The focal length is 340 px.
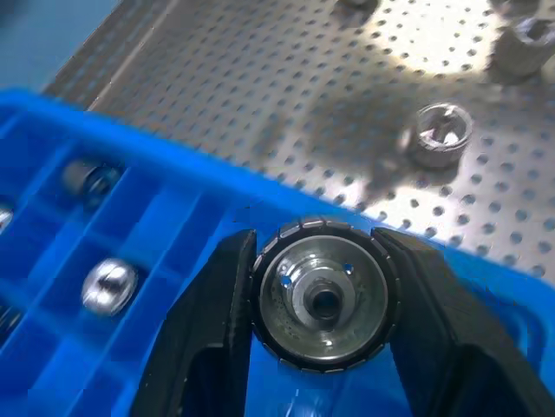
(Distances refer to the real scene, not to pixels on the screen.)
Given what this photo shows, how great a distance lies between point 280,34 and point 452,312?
0.989 ft

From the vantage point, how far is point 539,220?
0.20m

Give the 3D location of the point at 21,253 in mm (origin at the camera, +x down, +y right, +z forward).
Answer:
(30, -174, 228)

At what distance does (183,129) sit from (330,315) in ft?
0.77

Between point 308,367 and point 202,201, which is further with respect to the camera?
point 202,201

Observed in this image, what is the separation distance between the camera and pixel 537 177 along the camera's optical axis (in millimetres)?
209

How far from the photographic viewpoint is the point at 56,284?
0.664 feet

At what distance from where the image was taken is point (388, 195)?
227mm

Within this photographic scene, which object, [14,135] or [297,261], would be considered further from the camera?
[14,135]

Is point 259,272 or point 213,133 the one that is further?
point 213,133

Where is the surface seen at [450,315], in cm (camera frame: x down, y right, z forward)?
(2.0, 3.3, 6.3)

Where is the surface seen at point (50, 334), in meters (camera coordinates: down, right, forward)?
(0.076, -0.138, 0.203)

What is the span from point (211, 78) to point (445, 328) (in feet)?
0.95

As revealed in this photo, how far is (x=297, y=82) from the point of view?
278mm

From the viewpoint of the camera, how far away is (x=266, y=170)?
0.810ft

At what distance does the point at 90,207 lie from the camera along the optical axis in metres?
0.24

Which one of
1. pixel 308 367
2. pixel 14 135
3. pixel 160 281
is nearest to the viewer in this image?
pixel 308 367

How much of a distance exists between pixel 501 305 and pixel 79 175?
26.4 cm

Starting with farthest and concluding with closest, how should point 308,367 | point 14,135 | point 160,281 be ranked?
point 14,135 → point 160,281 → point 308,367

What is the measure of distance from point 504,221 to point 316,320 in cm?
17.3

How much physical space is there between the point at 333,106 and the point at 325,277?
20.2 cm

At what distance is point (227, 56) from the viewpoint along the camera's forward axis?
30.8cm

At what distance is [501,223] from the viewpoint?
0.20 metres
